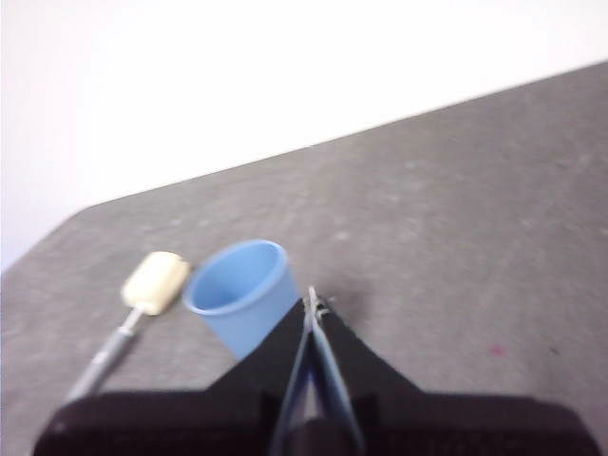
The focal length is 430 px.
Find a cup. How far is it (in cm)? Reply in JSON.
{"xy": [233, 292], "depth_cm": 36.7}
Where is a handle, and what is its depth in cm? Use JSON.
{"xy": [117, 344], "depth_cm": 47.0}
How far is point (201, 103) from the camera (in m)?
0.80
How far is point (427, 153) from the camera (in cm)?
60.4
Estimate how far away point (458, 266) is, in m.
0.40
